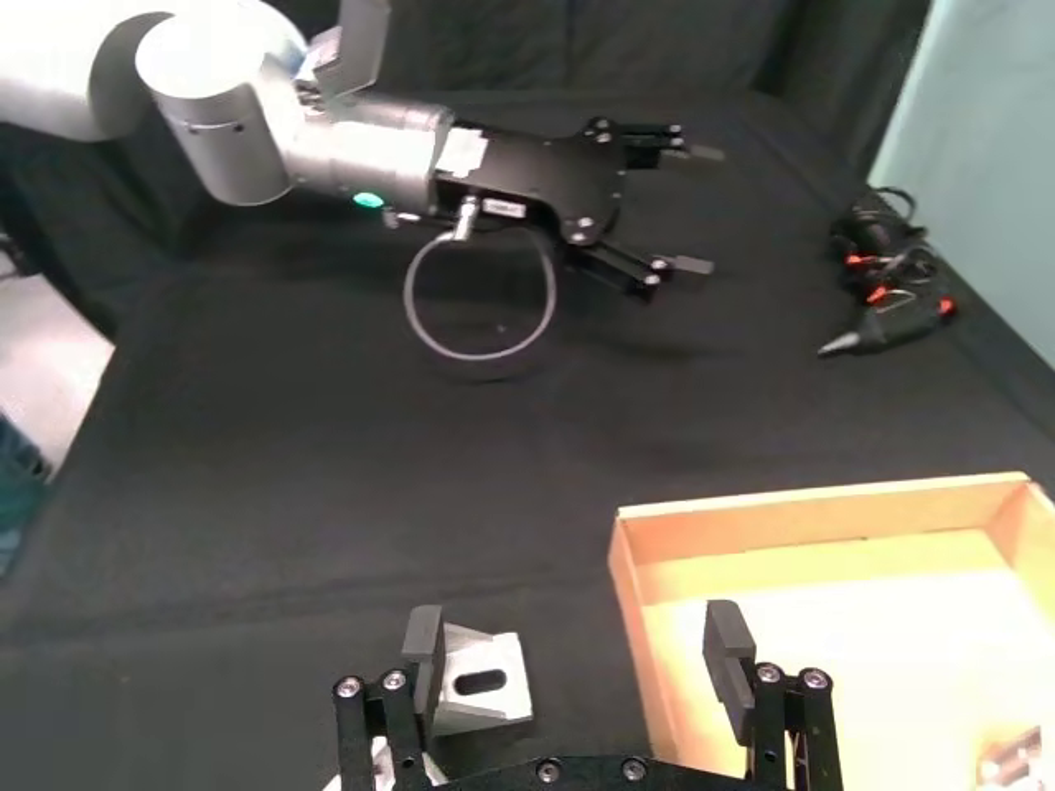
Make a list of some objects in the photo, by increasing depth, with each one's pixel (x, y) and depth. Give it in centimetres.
shiny metal part: [470, 653], 27.0 cm
orange open box: [928, 607], 29.8 cm
shiny metal part: [228, 102], 30.6 cm
shiny metal part: [389, 149], 32.2 cm
shiny metal part: [468, 211], 33.1 cm
white panel: [53, 361], 139.8 cm

